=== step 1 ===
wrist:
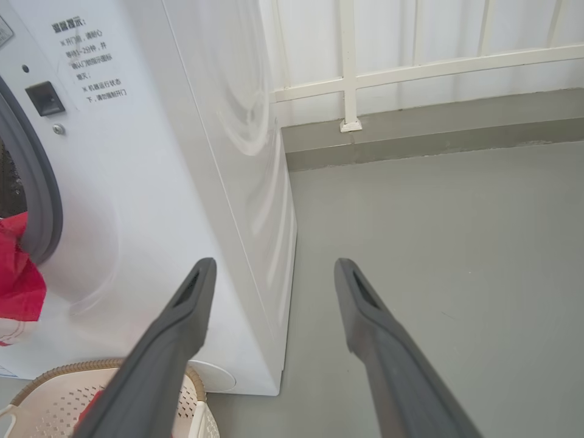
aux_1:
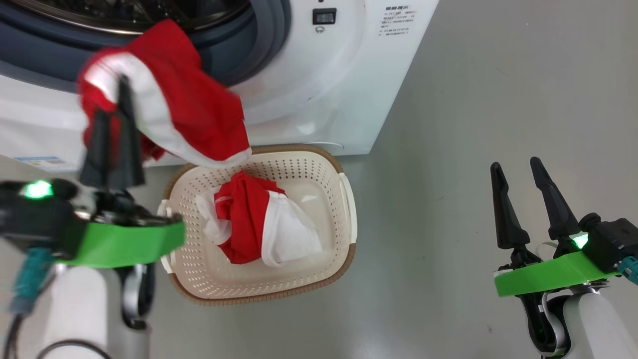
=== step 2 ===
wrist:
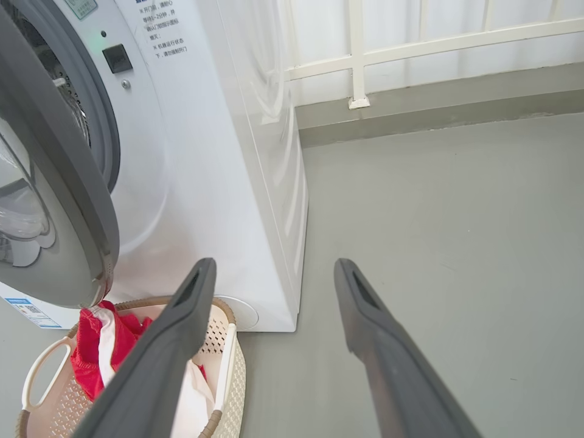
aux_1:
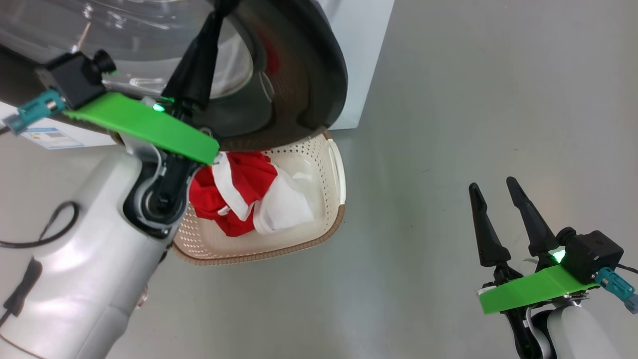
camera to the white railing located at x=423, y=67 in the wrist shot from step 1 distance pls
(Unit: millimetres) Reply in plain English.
Around 932 mm.
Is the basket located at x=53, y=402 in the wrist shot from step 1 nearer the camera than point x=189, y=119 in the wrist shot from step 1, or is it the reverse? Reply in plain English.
Looks like point x=189, y=119 in the wrist shot from step 1.
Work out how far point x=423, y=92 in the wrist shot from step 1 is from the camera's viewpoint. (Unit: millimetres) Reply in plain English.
The camera is 1056 mm from point x=423, y=92 in the wrist shot from step 1.
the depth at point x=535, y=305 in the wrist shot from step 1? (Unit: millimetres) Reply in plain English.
Roughly 505 mm from the viewpoint.
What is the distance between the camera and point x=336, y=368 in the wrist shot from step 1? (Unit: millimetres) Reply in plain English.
The depth is 475 mm.
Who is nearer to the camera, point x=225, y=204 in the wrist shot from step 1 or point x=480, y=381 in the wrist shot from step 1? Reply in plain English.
The nearer one is point x=225, y=204 in the wrist shot from step 1.
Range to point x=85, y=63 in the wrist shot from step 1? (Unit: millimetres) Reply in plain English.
It's roughly 166 mm from the lens.
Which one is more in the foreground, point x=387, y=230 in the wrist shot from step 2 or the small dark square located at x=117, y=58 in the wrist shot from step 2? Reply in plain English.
The nearer one is the small dark square located at x=117, y=58 in the wrist shot from step 2.
